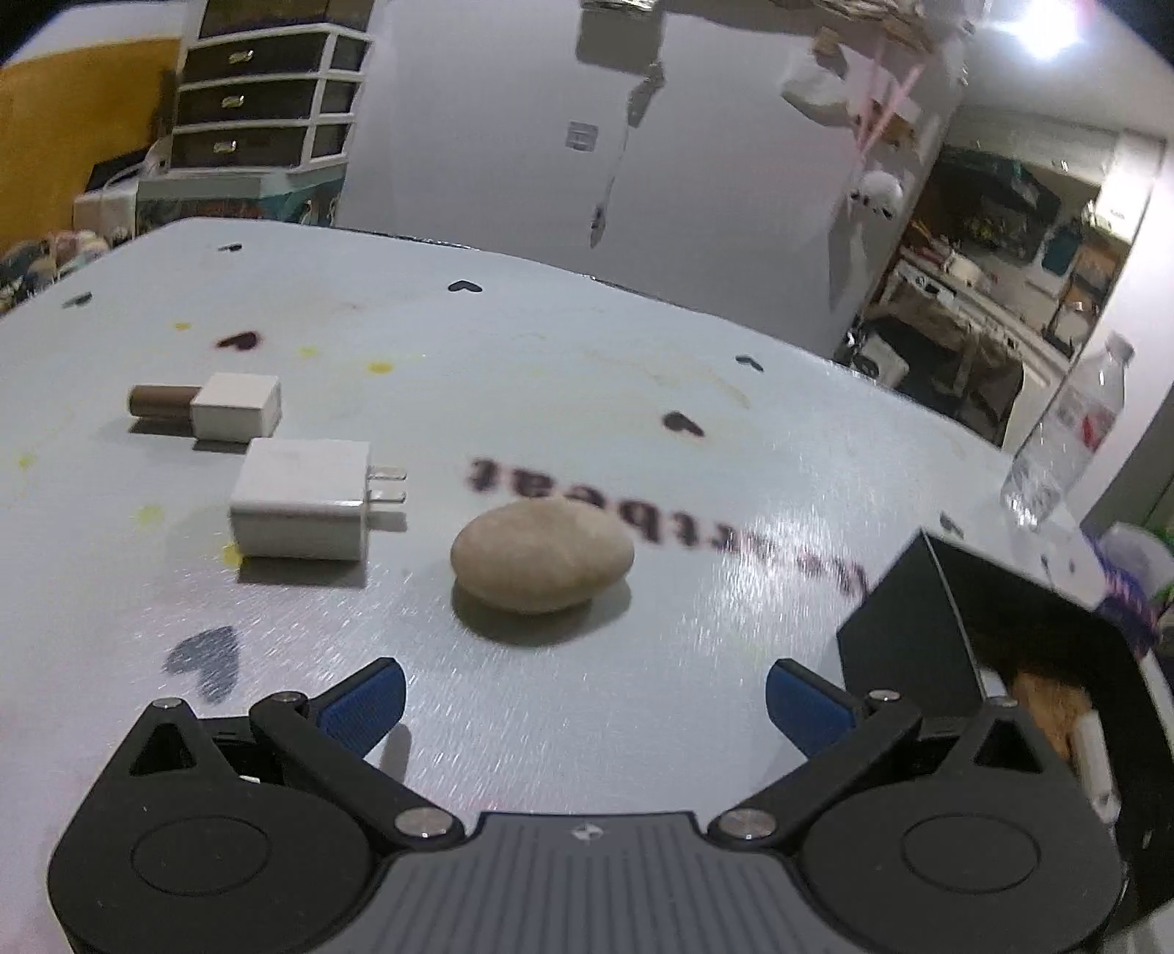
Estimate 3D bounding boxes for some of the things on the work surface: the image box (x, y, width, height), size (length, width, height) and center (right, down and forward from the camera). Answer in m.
1. white power adapter: [230, 438, 176, 123], [0.062, 0.038, 0.028], [-0.099, 0.009, 0.186] m
2. beige stone: [451, 497, 184, 116], [0.065, 0.036, 0.029], [-0.016, 0.032, 0.194] m

